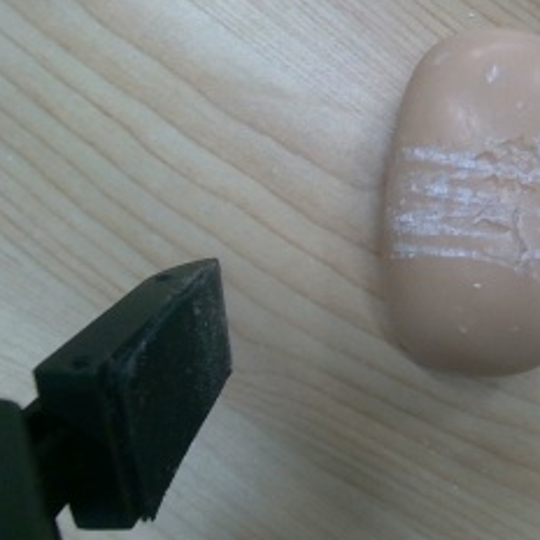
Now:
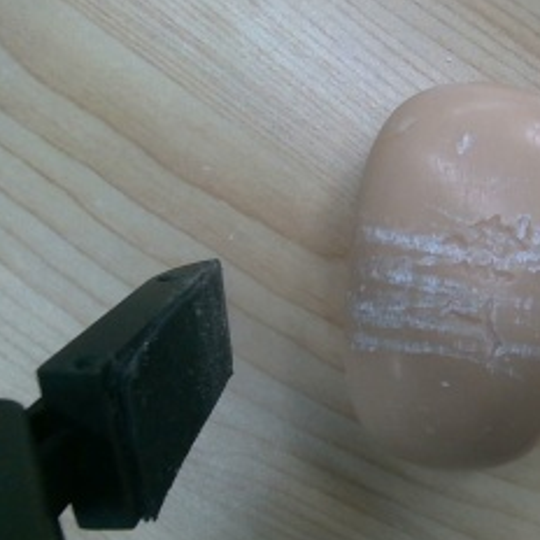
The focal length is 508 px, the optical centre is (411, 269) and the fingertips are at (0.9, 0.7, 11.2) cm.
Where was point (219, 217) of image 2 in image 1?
[264, 151]
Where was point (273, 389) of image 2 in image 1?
[310, 311]
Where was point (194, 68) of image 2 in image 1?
[243, 16]
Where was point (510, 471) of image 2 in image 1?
[528, 389]
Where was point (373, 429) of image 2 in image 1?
[411, 330]
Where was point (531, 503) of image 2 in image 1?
out of view
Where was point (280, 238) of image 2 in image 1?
[319, 171]
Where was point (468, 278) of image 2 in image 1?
[497, 191]
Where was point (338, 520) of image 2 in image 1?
[369, 436]
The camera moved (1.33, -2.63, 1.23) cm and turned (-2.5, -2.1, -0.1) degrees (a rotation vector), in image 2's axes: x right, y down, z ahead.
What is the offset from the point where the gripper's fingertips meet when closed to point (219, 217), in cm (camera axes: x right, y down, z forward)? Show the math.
In image 1: (264, 151)
Lens distortion: small
With the camera's turn undone = (264, 151) rotated by (2.5, 2.1, 0.1) degrees = (283, 128)
Shift in y = 128 − 217 = -89 px
Pixels from centre = 128 − 269 = -141 px
Depth = (focal length × move down − pixels from centre × move ahead) ÷ shift = (508 × (-2.63) − (-141) × 1.23) ÷ (-89) = (-1336.04 − (-173.43)) ÷ (-89) = -1162.61 ÷ (-89) = 13.1 cm
Right of the camera = (x − centre x) × depth ÷ focal length = (219 − 411) × 13.1 ÷ 508 = -5.0 cm
Down from the camera = (y − centre y) × depth ÷ focal length = (217 − 269) × 13.1 ÷ 508 = -1.3 cm
Offset = (right, down, depth) − fingertips = (-5.0, -1.3, 13.1) − (0.9, 0.7, 11.2) = (-5.9, -2.0, 1.9) cm
Would closing now pinch that exact spot? no
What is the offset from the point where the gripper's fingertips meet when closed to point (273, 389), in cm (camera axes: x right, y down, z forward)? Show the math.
In image 1: (310, 311)
Lens distortion: small
With the camera's turn undone = (310, 311) rotated by (2.5, 2.1, 0.1) degrees = (329, 288)
Shift in y = 288 − 389 = -101 px
Pixels from centre = 288 − 269 = 19 px
Depth = (focal length × move down − pixels from centre × move ahead) ÷ shift = (508 × (-2.63) − 19 × 1.23) ÷ (-101) = (-1336.04 − 23.37) ÷ (-101) = -1359.41 ÷ (-101) = 13.5 cm
Right of the camera = (x − centre x) × depth ÷ focal length = (273 − 411) × 13.5 ÷ 508 = -3.7 cm
Down from the camera = (y − centre y) × depth ÷ focal length = (389 − 269) × 13.5 ÷ 508 = 3.2 cm
Offset = (right, down, depth) − fingertips = (-3.7, 3.2, 13.5) − (0.9, 0.7, 11.2) = (-4.6, 2.5, 2.3) cm
Would closing now pinch that exact spot? no
